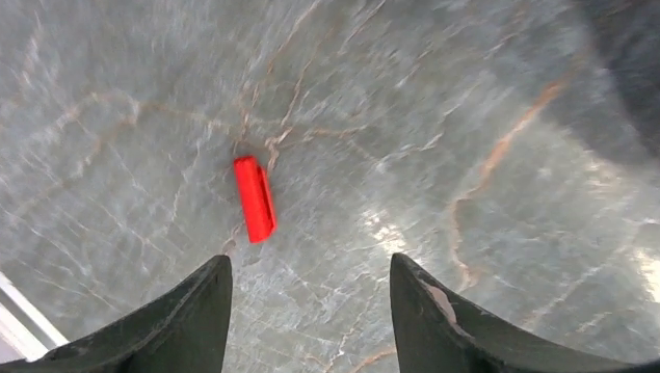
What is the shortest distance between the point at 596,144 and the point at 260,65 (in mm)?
161

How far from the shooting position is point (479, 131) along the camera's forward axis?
214 millimetres

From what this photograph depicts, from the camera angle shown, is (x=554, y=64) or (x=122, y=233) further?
(x=122, y=233)

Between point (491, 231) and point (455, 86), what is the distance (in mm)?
74

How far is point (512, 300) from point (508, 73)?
11.7 cm

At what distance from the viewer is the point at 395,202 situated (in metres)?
0.22

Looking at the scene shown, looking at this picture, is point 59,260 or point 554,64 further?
point 59,260

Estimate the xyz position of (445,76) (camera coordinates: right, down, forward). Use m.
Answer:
(0.052, -0.050, 0.208)

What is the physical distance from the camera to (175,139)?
217 millimetres

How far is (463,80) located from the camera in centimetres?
20.8

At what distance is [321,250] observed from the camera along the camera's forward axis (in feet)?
0.76

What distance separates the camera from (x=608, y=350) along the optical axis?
0.24 metres

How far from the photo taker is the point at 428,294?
0.345 ft

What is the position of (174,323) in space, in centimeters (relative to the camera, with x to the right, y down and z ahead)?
(-3.1, 2.7, 8.7)

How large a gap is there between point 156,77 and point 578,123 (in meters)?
0.20

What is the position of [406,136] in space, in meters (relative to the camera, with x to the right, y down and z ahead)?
(0.036, -0.023, 0.215)

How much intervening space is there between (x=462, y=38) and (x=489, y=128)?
4.3 centimetres

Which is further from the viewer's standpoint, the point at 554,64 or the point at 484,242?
the point at 484,242

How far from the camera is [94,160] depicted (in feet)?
0.72

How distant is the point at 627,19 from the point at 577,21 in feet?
0.07

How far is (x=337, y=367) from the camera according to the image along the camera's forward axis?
0.25m
